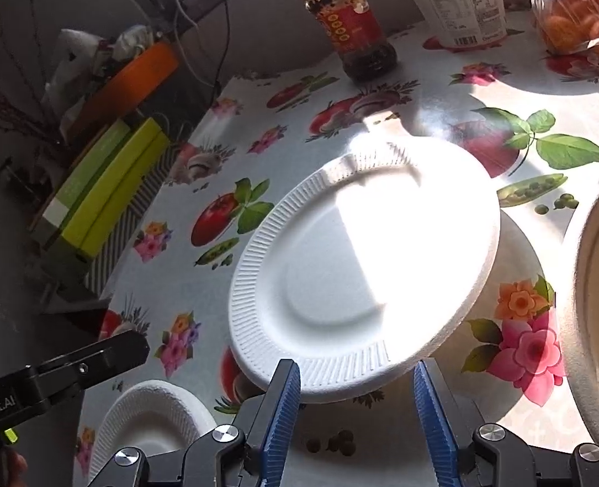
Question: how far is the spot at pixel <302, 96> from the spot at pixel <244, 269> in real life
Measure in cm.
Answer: About 30.1cm.

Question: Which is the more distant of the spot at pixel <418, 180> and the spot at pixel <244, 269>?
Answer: The spot at pixel <244, 269>.

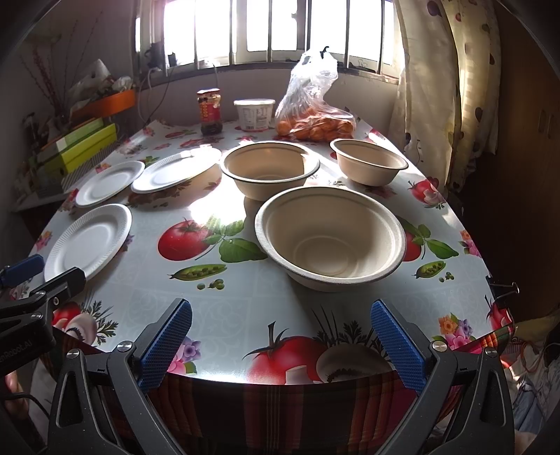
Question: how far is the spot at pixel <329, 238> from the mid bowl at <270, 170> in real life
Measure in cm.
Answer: About 15.9cm.

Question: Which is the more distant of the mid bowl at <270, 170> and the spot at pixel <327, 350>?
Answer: The mid bowl at <270, 170>.

